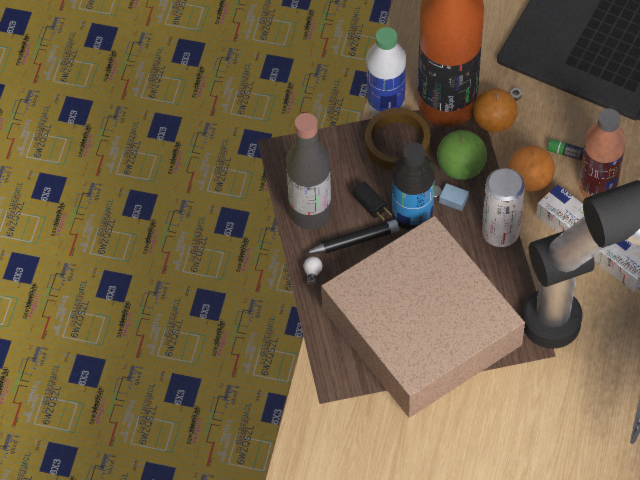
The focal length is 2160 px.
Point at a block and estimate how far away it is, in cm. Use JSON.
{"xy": [453, 197], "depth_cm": 306.7}
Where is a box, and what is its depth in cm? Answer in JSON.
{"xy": [422, 316], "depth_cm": 291.3}
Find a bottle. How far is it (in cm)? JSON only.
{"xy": [602, 154], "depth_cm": 297.0}
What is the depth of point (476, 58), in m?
3.029
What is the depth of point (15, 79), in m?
4.191
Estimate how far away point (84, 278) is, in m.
3.964
